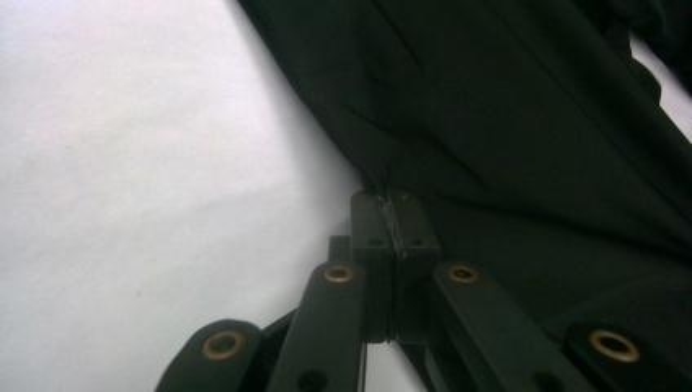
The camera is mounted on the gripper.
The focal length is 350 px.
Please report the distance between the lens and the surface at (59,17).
roughly 4.0 inches
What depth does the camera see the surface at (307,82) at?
roughly 4.1 inches
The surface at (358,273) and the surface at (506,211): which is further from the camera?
the surface at (506,211)
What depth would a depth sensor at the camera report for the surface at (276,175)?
roughly 4.4 inches
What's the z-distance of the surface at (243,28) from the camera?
roughly 4.8 inches
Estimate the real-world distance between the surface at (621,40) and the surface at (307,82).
roughly 8.5 inches
